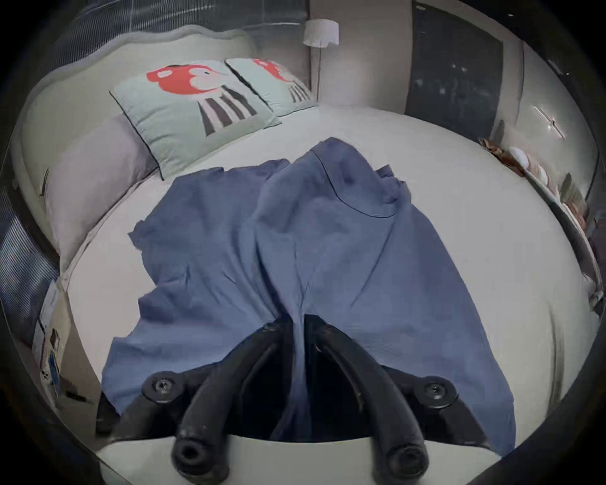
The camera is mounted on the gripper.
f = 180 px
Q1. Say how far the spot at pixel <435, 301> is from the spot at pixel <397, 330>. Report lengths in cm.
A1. 4.8

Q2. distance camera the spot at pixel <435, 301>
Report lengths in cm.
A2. 12.4

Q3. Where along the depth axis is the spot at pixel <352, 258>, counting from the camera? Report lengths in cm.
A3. 15.3

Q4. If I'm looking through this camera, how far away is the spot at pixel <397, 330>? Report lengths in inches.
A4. 4.4

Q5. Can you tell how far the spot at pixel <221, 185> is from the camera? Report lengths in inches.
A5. 8.9

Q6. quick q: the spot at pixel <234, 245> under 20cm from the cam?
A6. yes

